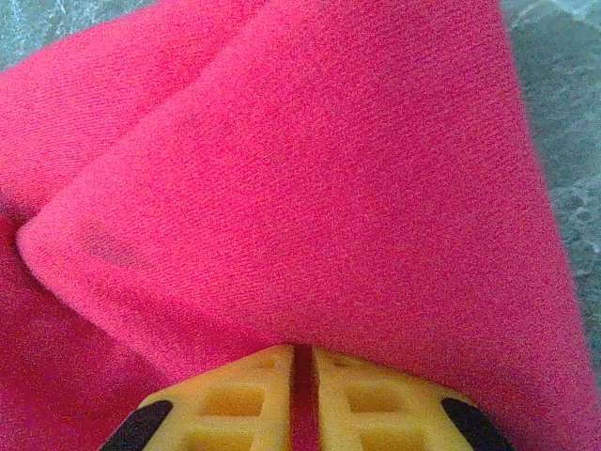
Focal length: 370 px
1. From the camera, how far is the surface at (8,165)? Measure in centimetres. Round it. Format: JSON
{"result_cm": 11}
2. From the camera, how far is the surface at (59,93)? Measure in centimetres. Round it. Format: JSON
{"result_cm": 10}
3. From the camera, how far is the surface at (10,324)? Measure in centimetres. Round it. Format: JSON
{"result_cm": 11}
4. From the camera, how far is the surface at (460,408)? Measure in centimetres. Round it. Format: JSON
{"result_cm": 6}
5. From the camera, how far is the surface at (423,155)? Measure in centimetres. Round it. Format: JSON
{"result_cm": 6}
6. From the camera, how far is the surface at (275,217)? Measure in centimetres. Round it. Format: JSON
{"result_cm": 7}
